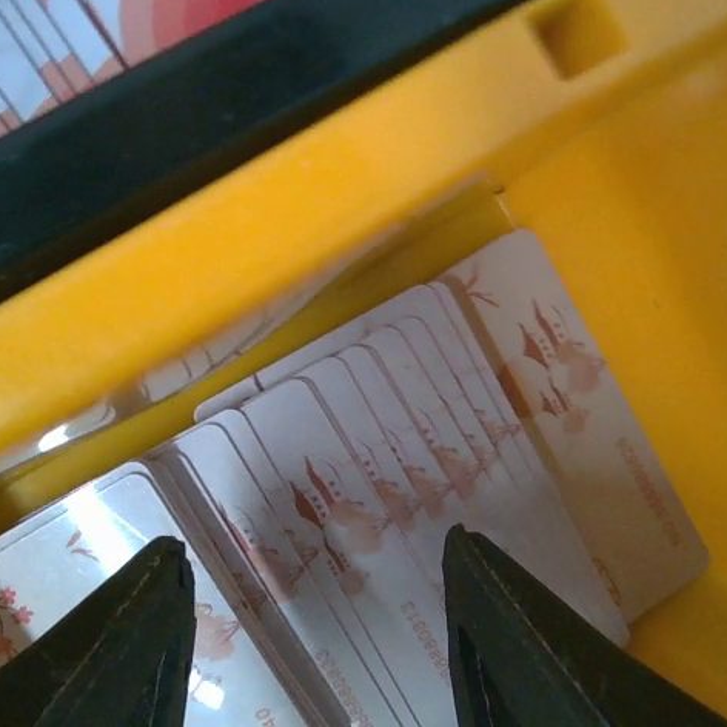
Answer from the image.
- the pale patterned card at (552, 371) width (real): 1.9 cm
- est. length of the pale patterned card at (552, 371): 8.1 cm
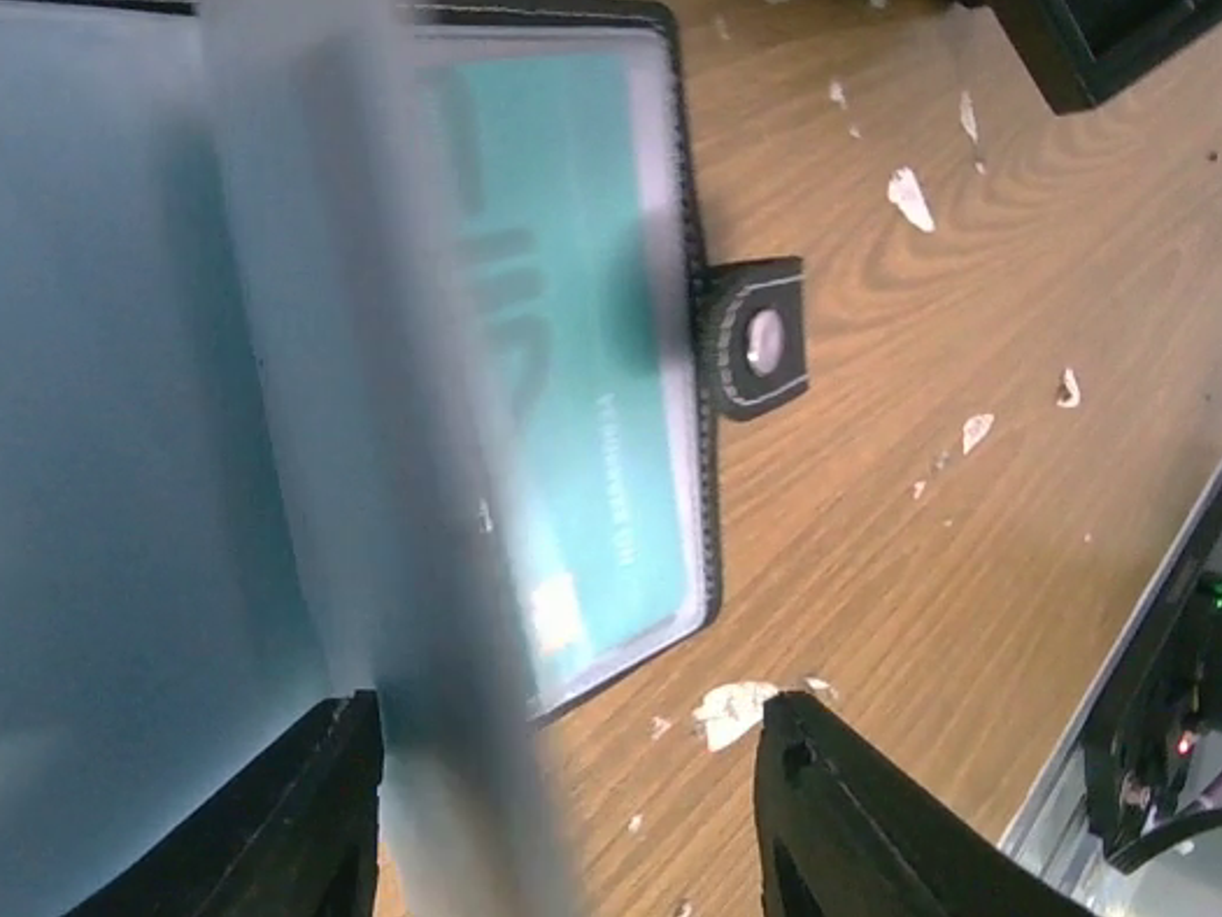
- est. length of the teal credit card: 8.7 cm
